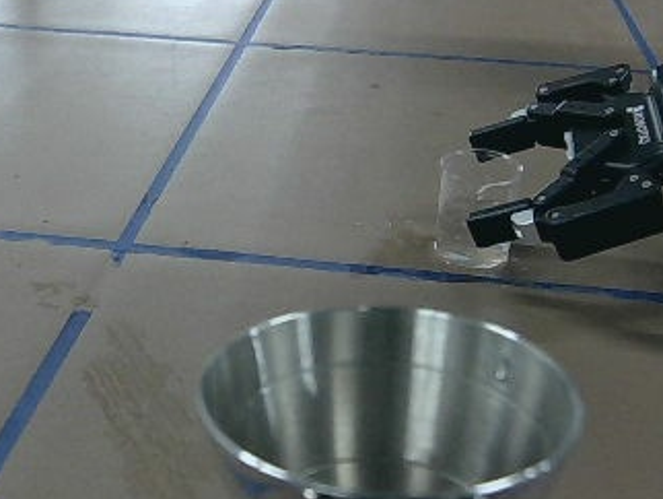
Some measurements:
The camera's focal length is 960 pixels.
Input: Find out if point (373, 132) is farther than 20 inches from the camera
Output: Yep
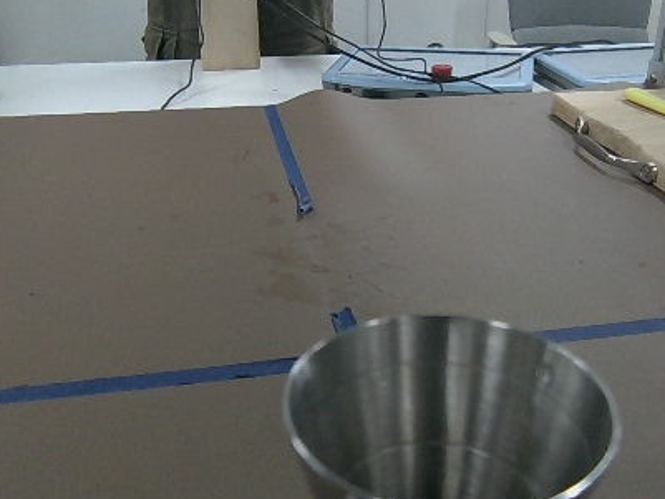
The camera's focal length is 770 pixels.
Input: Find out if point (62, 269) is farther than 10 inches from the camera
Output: Yep
